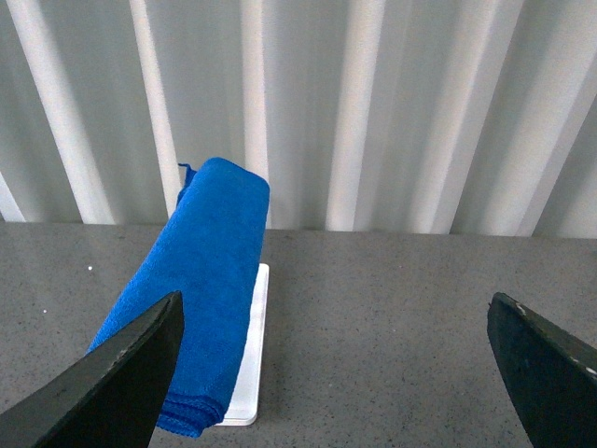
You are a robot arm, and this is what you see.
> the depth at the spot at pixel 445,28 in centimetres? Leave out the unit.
52
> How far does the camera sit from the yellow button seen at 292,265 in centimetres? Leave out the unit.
yellow button not visible
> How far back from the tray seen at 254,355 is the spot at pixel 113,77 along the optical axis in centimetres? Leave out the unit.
13
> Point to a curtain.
374,113
